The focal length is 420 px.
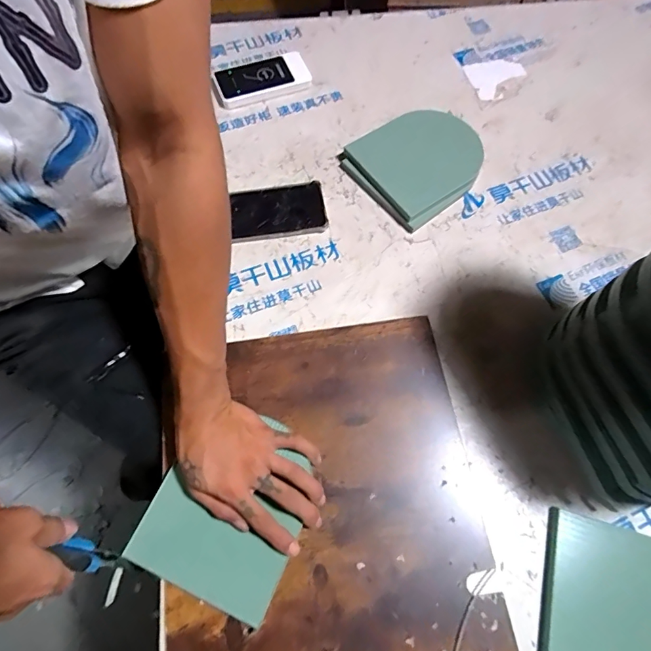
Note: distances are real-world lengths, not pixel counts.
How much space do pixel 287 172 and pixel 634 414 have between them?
49.8cm

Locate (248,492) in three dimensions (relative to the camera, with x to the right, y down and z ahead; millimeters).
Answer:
(-73, 158, 395)

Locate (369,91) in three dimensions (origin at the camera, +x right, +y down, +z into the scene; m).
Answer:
(0.068, -0.367, 0.657)

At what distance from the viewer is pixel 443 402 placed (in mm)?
476

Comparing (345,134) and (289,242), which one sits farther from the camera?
(345,134)

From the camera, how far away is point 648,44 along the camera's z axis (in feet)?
2.25

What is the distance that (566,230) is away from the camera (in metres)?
0.56

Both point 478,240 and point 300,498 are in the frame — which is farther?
point 478,240

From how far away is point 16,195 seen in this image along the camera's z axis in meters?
0.24

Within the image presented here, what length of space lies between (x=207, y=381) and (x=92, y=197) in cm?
18.0

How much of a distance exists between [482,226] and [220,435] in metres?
0.43

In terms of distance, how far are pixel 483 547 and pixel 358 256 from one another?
358 millimetres

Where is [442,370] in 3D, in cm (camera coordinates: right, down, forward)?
(13.8, 5.3, 49.2)

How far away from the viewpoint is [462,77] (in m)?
0.66

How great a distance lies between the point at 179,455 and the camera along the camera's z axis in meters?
0.41

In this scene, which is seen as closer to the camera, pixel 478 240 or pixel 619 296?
pixel 619 296

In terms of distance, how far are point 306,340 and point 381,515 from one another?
0.20 metres

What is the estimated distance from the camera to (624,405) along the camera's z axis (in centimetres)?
35.1

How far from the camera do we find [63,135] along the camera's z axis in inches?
9.10

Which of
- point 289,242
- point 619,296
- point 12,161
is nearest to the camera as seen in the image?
point 12,161

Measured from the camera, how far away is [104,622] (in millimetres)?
1052

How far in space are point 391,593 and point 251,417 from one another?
0.21 metres

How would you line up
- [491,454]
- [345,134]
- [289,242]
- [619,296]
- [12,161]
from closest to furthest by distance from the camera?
1. [12,161]
2. [619,296]
3. [491,454]
4. [289,242]
5. [345,134]
